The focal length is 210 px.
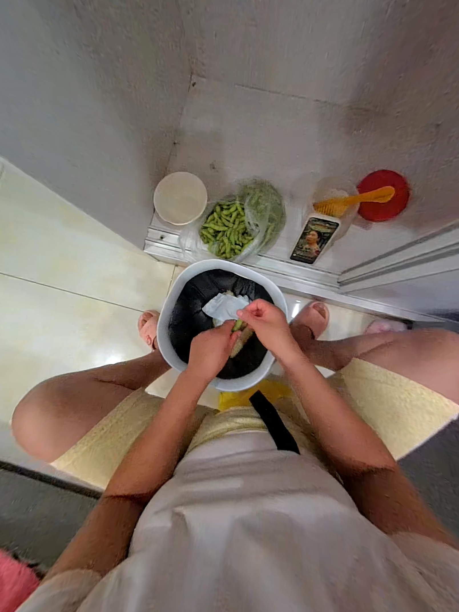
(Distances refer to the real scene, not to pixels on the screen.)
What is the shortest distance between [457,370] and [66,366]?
49.99 inches

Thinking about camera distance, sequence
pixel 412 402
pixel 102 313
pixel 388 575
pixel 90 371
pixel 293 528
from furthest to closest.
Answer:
pixel 102 313 → pixel 90 371 → pixel 412 402 → pixel 293 528 → pixel 388 575

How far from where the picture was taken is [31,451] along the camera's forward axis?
1.125 feet

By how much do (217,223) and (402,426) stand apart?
59.5 centimetres

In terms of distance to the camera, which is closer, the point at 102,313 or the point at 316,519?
the point at 316,519

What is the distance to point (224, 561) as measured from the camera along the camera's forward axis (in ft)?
0.613

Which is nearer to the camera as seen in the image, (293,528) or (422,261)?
(293,528)

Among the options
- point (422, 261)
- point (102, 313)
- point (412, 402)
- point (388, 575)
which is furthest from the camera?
point (102, 313)

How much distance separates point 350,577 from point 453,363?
0.303 meters

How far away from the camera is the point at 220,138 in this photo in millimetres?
722

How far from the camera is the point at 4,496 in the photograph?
0.710 m

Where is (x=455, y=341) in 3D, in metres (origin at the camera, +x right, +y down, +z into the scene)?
(0.336, 0.053, 0.310)

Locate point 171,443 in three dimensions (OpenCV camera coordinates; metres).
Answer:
(-0.090, 0.215, 0.326)

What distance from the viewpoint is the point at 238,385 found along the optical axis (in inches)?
17.99

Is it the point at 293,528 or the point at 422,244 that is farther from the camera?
the point at 422,244

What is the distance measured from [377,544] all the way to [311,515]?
54 millimetres

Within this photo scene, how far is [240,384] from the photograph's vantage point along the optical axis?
0.459 meters

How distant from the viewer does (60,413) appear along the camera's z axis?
1.296 feet

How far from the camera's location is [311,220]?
0.496 meters

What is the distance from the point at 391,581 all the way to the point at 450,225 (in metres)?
0.406

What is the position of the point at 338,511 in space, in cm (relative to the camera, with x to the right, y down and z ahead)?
(10.7, 20.2, 20.5)

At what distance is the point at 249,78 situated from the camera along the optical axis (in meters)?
0.629

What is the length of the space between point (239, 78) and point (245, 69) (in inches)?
1.01
